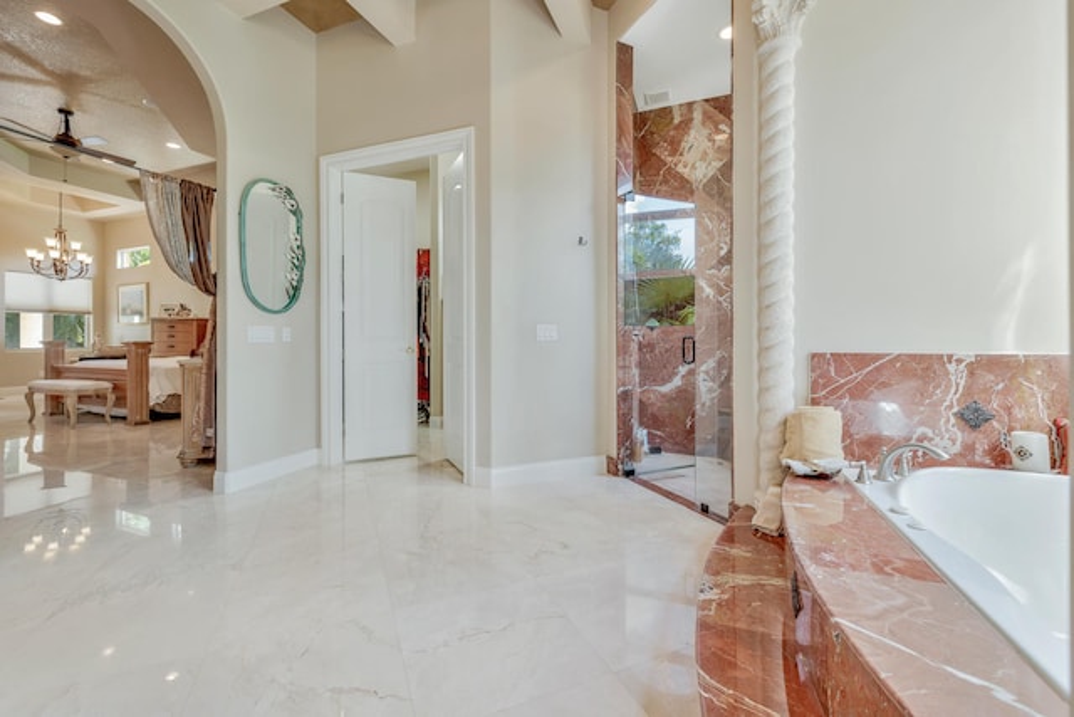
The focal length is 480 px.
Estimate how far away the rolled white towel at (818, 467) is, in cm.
189.8
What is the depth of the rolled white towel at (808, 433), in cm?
201.8
